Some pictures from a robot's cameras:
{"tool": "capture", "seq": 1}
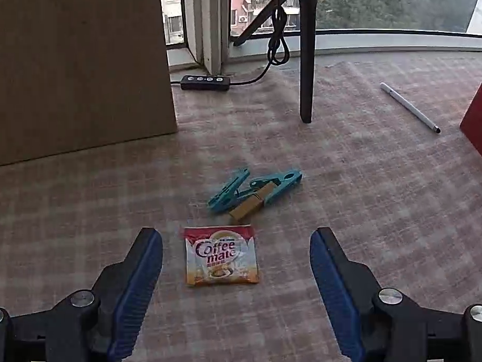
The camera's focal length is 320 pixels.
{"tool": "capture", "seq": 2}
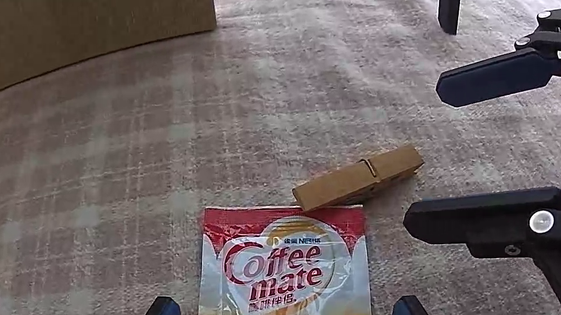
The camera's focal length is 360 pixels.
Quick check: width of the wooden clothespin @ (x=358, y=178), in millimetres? roughly 15 mm
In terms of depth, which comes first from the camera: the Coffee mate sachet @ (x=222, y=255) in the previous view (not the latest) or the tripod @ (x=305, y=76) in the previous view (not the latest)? the Coffee mate sachet
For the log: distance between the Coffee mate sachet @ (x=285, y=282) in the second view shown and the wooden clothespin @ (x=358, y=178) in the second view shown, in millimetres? roughly 50 mm
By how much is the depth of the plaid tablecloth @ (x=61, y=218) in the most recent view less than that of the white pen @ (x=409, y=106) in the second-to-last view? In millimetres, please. 286 mm
